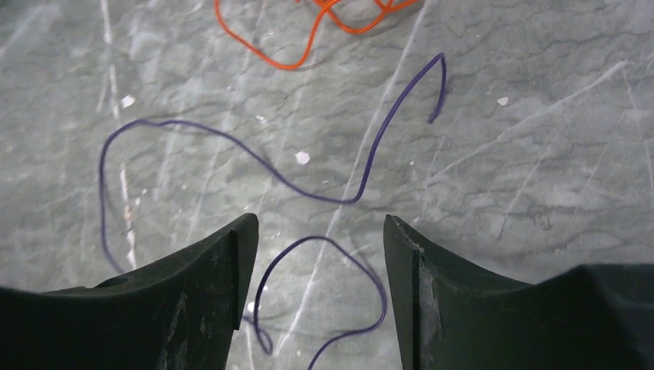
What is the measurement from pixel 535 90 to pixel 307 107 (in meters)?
0.104

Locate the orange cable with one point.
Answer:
(301, 62)

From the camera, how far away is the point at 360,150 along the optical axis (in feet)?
0.547

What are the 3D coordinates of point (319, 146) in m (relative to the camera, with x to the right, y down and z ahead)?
(-0.007, -0.019, 0.171)

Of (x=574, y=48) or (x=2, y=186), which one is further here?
(x=2, y=186)

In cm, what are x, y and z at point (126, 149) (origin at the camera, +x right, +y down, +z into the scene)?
(-12.5, -2.1, 20.1)

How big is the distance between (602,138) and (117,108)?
0.823 ft

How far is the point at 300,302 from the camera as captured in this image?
18.9 cm

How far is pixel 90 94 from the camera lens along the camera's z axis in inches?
7.90

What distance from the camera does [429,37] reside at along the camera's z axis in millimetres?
151

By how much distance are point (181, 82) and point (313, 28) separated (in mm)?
80

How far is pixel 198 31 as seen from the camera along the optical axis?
177 mm

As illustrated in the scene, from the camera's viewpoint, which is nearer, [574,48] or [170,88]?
[574,48]

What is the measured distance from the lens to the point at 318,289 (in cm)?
18.5

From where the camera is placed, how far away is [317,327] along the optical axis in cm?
18.9

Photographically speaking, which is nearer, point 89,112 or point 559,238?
point 559,238

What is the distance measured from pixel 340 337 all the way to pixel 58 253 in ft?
0.664

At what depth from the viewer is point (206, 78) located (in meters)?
0.180
